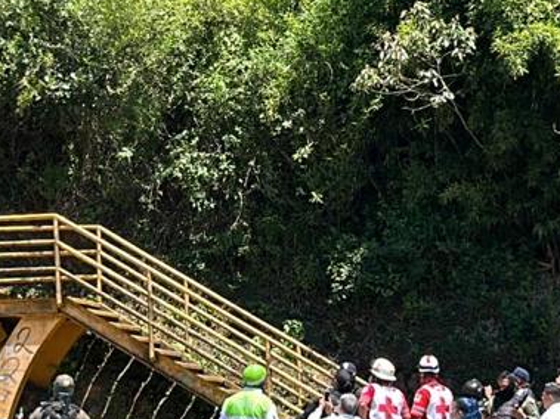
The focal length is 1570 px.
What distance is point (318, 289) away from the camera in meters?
21.9

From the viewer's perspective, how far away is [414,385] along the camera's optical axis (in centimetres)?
2088

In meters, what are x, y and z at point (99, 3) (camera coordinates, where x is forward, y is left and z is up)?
(21.09, 2.43, 2.78)

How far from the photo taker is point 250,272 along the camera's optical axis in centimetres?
2214

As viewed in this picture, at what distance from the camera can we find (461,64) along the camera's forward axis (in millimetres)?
20704

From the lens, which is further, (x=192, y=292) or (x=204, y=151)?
(x=204, y=151)

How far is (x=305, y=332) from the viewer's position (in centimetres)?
2138

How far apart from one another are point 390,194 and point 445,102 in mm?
1653

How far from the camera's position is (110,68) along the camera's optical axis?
21.4 meters

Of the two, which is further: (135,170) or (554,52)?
(135,170)

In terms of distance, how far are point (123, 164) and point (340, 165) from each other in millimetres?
3073

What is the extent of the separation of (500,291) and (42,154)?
6.79 meters

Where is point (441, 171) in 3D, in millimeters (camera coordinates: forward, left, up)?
(21704, -2203, 517)

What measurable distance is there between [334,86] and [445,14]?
189 cm

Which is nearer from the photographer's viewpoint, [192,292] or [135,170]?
[192,292]

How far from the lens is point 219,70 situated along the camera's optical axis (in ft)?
73.4

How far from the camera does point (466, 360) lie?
68.1 ft

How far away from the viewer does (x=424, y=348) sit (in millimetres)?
20920

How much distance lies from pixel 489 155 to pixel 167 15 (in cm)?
479

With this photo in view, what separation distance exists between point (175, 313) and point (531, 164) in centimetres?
558

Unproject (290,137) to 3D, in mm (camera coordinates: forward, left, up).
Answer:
(22048, -143, 1003)
